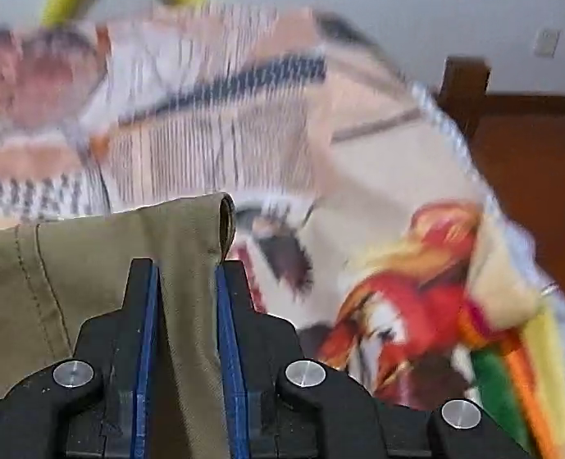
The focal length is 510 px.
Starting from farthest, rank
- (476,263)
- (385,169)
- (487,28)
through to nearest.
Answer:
(487,28) > (385,169) > (476,263)

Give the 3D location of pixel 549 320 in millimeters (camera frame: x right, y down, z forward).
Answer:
(198, 72, 333)

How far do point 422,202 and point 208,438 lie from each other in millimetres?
283

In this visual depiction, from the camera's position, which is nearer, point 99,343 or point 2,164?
point 99,343

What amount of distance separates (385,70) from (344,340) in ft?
0.931

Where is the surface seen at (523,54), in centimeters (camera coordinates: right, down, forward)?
(78.6, -50.8, 140.9)

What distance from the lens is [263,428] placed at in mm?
74

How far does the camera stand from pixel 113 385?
3.03 inches

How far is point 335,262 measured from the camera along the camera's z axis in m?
0.357

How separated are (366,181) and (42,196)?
301 mm

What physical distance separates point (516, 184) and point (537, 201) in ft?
0.262

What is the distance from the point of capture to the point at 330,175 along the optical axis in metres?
0.402

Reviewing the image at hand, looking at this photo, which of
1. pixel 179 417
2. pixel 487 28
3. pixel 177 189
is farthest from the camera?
pixel 487 28

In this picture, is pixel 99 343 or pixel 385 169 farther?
pixel 385 169

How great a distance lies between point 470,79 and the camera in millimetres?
721

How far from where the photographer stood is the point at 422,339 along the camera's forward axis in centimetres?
29.3

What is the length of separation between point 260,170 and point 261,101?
66mm

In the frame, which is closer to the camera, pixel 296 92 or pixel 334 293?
pixel 334 293

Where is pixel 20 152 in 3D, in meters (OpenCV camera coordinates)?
(-0.265, -0.074, 0.462)

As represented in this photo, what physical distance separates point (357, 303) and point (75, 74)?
39.9cm

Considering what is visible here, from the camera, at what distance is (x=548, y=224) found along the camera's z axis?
120.4 centimetres

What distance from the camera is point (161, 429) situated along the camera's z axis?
0.392 feet

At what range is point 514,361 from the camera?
0.325m
